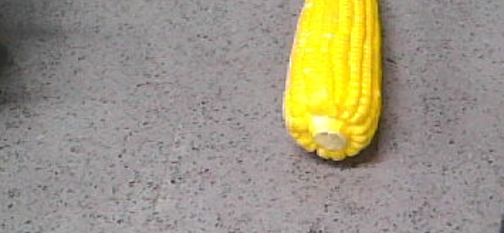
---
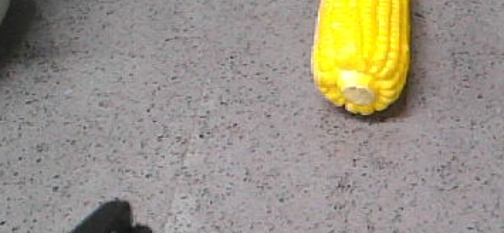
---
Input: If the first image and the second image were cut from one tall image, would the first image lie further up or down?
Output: up
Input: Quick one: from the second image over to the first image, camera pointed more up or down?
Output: up
